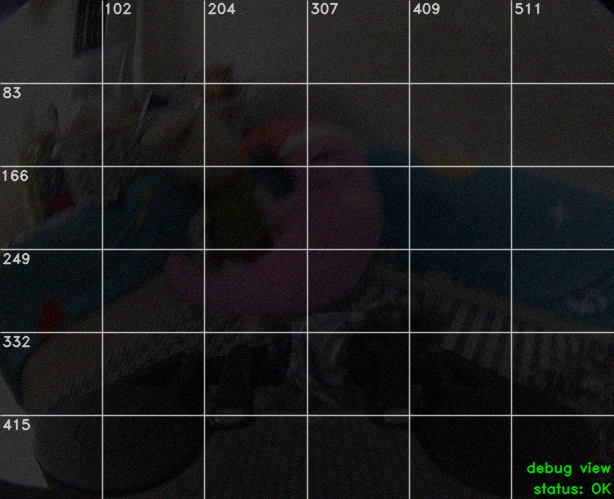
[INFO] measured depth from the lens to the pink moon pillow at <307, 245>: 313 millimetres
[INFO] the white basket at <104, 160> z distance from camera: 342 millimetres
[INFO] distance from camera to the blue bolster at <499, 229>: 327 millimetres
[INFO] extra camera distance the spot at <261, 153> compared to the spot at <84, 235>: 179 millimetres
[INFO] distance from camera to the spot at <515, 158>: 348 millimetres
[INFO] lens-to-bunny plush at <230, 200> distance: 390 millimetres
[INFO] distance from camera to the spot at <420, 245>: 404 millimetres
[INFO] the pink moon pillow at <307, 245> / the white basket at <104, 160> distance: 356 millimetres
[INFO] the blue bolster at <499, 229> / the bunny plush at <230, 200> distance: 377 millimetres
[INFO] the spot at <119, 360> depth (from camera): 263 millimetres
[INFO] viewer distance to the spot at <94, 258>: 298 millimetres
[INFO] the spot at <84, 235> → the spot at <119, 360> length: 168 millimetres
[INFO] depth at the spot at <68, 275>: 270 millimetres
